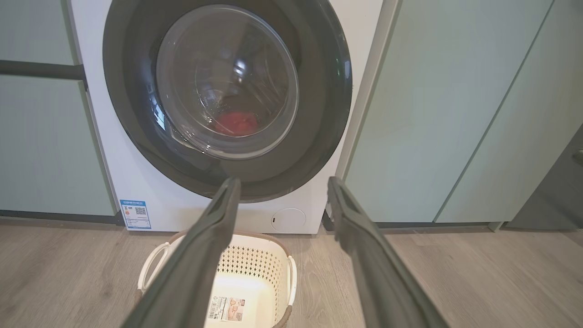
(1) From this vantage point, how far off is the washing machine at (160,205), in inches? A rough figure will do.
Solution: 25 inches
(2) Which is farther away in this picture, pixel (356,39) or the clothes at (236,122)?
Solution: the clothes at (236,122)
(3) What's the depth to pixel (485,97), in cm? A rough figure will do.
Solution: 60 centimetres
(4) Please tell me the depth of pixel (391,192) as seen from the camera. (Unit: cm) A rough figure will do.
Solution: 73 centimetres
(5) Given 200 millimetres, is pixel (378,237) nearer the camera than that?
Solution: yes
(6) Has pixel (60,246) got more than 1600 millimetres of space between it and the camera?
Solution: no
